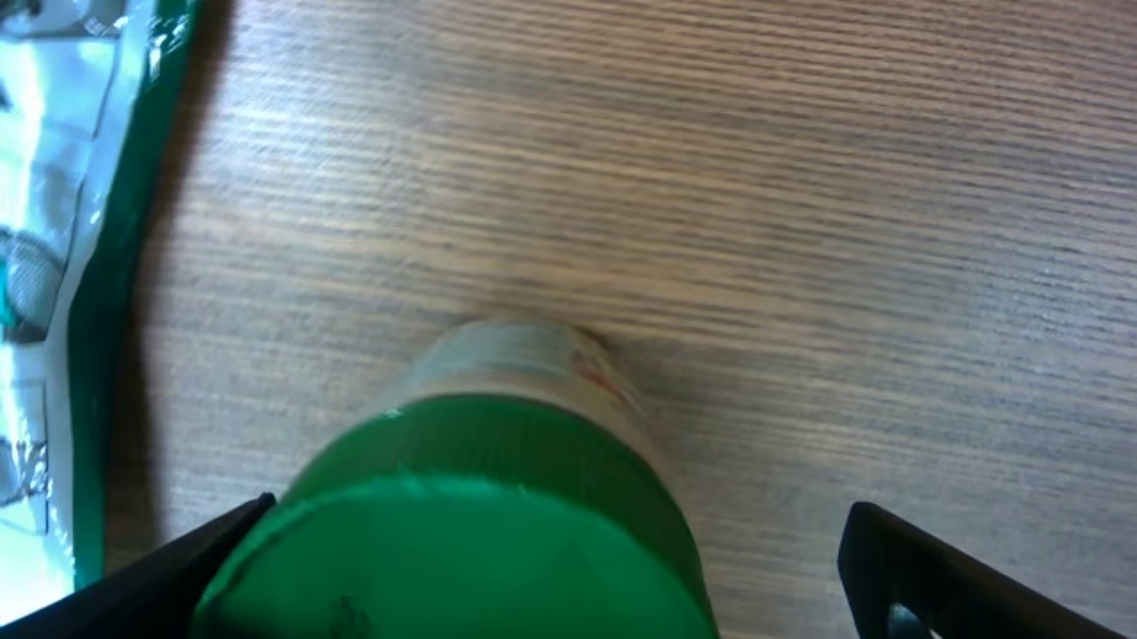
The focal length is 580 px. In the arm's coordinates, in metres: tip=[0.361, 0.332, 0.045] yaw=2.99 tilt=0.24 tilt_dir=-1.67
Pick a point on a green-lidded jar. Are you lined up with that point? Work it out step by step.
Green-lidded jar: at (480, 520)
Going straight down, the gripper lands at: (566, 415)
Offset right in the image ≈ -0.008 m
Offset up in the image ≈ 0.020 m (measured in the arm's xy plane; from this camera angle, the point appears below the landing spot)
Image right, in the arm's axes = (cos(yaw), sin(yaw)) = (cos(2.99), sin(2.99)) = (-0.989, 0.151)
Image up, in the arm's axes = (-sin(yaw), cos(yaw)) = (-0.151, -0.989)
Move = offset right × image right + offset up × image up = -0.008 × (-0.989, 0.151) + 0.020 × (-0.151, -0.989) = (0.005, -0.021) m
Target = tip + move = (0.361, 0.332) + (0.005, -0.021) = (0.366, 0.311) m
Length of the move = √(0.005² + (-0.021)²) = 0.022 m
Lined up (within 0.02 m)? 0.022 ≥ 0.02, so no
